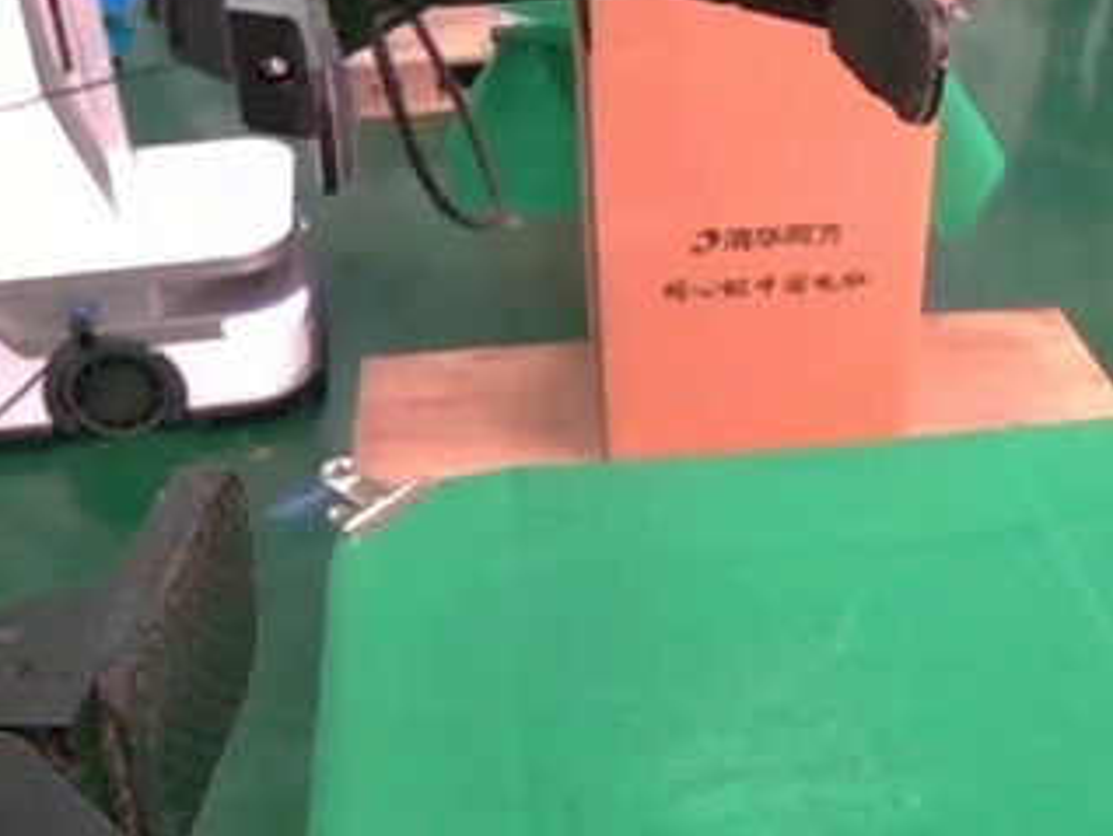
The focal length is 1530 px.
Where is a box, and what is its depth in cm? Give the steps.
Position in the image: (757, 173)
Endpoints: (589, 225), (925, 225)
Apparent span = 925 − 589 = 336 px
Actual span ≈ 42.2 cm
Depth = focal length × actual span ÷ apparent span = 1530 × 42.2 ÷ 336 = 192.2 cm
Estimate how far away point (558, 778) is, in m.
0.773
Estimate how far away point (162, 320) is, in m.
2.299
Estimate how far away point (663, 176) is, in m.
1.838
